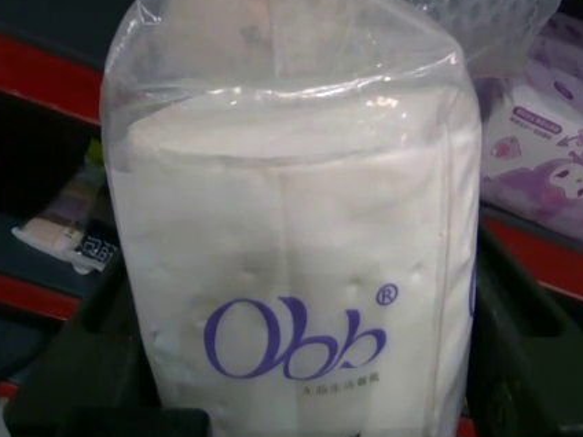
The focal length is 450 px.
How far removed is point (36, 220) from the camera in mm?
642

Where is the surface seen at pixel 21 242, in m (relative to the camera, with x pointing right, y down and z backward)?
(-0.404, 0.036, -0.642)

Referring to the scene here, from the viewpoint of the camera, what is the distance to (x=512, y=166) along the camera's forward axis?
0.325 metres

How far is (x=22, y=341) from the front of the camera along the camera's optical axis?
2.986 ft

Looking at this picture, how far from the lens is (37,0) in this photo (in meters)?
0.325

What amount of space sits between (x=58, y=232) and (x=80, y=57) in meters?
0.404

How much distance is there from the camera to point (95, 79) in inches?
12.09

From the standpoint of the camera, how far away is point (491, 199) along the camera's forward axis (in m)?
0.353

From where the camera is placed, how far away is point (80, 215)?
657 millimetres

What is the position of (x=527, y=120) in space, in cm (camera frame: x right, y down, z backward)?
(15.5, -6.5, -29.8)

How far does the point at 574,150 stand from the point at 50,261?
653mm

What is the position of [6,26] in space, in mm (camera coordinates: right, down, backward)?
(-200, -135, -298)

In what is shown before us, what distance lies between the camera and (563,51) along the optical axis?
1.297 feet

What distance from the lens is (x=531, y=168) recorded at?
32.1 centimetres
